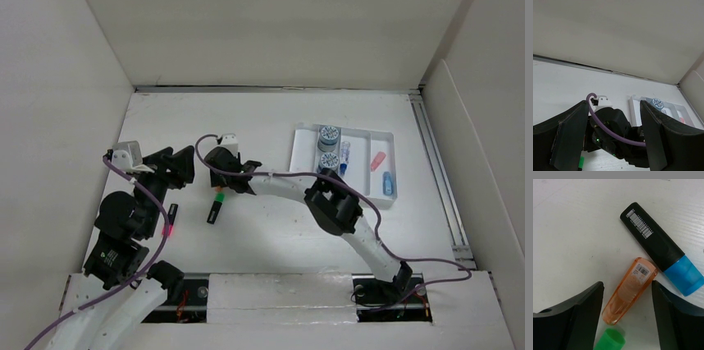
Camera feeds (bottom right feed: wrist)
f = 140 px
**Check whether the width of the orange translucent case near (629, 292) is under 5.2 cm.
[A] Yes [B] No**
[A]

**The orange translucent case near (629, 292) and the green cap near (609, 339): distance?
[A] 6 cm [B] 10 cm**
[A]

